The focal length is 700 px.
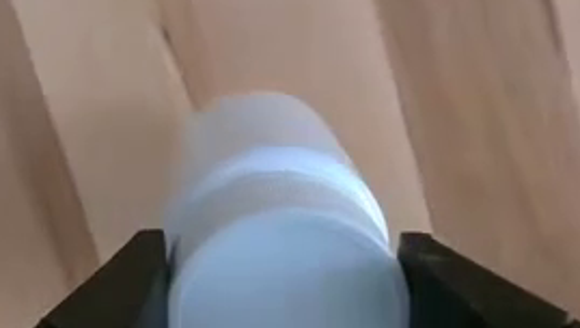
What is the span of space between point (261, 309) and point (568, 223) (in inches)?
5.09

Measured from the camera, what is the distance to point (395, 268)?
96 millimetres

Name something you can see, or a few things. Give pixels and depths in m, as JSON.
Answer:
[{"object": "white pill bottle", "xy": [270, 236], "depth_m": 0.094}]

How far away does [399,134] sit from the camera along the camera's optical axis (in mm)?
190

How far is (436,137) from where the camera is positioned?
0.191m

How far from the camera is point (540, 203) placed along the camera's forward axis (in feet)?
0.646

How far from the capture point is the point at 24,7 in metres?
0.176

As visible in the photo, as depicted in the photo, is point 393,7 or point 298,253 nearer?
point 298,253

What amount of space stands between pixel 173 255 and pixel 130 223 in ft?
0.320

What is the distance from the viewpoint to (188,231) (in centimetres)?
9.9

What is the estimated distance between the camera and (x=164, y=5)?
179mm

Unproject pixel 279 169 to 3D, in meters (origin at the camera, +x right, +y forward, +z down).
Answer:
(-0.002, 0.107, 0.001)

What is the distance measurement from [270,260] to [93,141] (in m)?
0.105

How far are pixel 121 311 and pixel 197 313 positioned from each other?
2.0cm

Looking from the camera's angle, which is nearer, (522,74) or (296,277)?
(296,277)

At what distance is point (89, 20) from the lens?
0.178 m

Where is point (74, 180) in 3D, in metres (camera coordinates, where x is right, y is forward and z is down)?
(-0.059, 0.187, 0.004)
